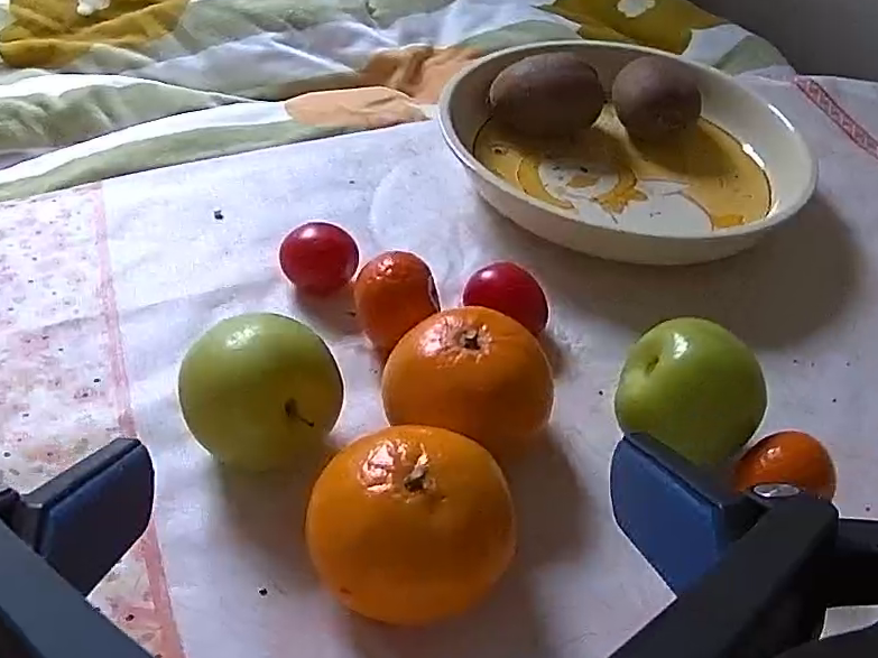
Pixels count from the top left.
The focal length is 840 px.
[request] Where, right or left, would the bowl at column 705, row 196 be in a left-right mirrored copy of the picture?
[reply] left
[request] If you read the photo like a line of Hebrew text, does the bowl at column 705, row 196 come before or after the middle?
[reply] before
